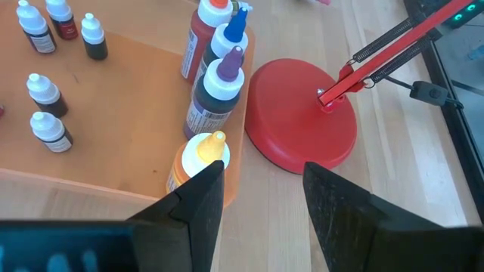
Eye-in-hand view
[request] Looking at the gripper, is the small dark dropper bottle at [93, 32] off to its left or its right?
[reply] Left
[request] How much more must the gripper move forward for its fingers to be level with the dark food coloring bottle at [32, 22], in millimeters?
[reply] 126 millimeters
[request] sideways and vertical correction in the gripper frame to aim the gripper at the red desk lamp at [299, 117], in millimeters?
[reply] 55 millimeters right and 22 millimeters down
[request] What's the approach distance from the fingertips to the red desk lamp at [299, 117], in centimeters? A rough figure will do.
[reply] 17 centimeters
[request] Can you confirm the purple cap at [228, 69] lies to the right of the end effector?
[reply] No
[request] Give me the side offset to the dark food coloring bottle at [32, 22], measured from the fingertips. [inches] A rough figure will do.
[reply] 7 inches left
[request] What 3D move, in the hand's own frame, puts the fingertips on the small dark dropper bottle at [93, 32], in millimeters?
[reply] 143 millimeters left, 65 millimeters up and 139 millimeters forward
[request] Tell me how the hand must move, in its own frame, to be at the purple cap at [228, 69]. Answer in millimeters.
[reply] 19 millimeters left, 40 millimeters up and 70 millimeters forward
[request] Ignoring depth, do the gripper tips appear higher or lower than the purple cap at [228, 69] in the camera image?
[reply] Lower
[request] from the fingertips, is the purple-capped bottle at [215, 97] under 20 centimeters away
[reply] Yes
